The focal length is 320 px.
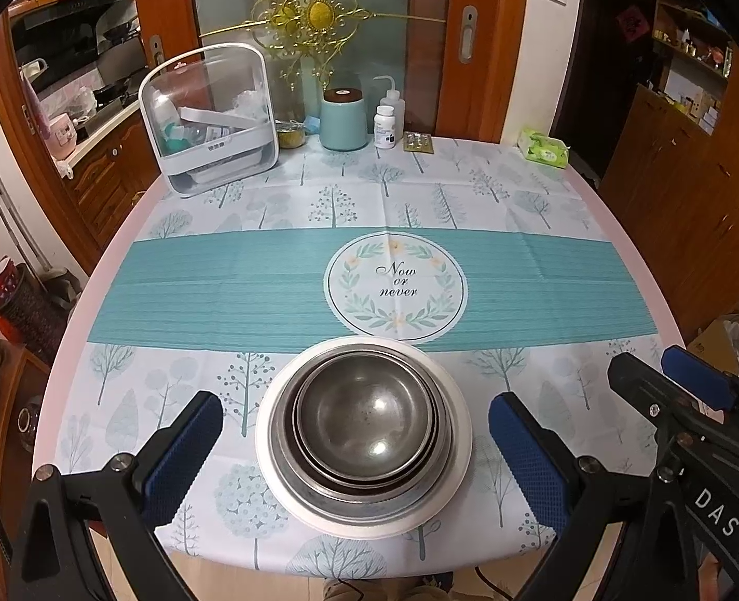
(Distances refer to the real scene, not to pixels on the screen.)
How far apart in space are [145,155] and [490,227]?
1921 millimetres

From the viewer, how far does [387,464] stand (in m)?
0.230

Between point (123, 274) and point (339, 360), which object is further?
point (123, 274)

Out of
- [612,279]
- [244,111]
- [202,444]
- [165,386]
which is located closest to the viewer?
[202,444]

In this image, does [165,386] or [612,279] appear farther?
[612,279]

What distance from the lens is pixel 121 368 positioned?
34.4cm

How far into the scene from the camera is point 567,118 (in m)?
2.479

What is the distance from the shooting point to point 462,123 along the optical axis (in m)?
0.749

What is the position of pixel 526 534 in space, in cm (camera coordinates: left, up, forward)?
(-17.7, -25.4, 24.8)

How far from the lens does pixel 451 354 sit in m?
0.385

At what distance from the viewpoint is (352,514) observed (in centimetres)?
23.9

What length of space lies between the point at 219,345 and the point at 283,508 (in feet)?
0.714

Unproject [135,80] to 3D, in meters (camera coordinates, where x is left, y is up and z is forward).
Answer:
(1.446, 1.403, 1.232)

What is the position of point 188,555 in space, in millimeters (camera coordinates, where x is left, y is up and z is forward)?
(191, -276, 218)

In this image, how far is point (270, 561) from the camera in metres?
0.230

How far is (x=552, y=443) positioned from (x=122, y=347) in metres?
0.506

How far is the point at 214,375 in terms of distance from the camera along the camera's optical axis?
354mm

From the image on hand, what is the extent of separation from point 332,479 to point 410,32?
34.61 inches

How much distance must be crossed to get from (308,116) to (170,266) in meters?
0.547

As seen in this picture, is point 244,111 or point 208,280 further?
point 244,111

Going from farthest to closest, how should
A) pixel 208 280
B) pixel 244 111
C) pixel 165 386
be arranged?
pixel 244 111
pixel 208 280
pixel 165 386

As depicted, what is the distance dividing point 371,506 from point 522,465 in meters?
0.212

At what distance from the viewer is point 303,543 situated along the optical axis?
0.247 metres
